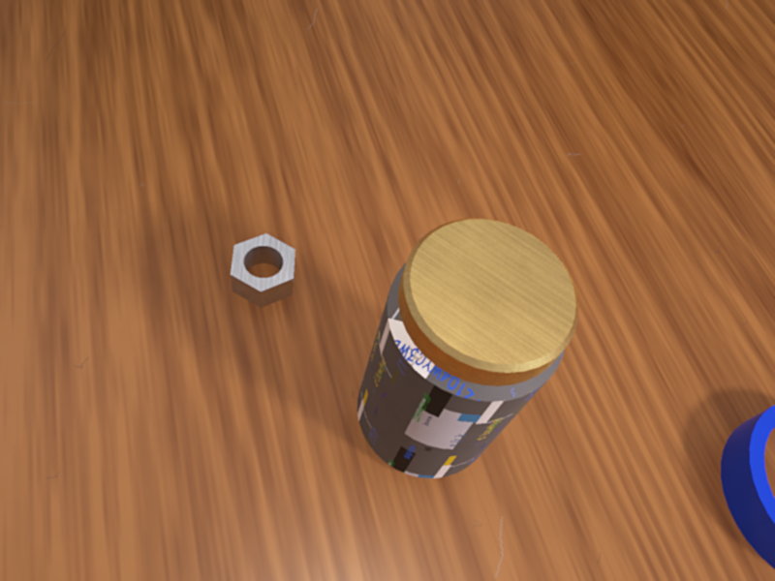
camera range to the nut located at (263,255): 0.35m.
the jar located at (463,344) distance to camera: 0.21m.
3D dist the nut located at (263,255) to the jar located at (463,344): 0.17m.
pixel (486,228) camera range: 0.23m.
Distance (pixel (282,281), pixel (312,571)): 0.14m.
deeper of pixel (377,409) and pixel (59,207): Pixel (59,207).
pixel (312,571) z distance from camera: 0.28m.
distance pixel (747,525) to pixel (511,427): 0.12m.
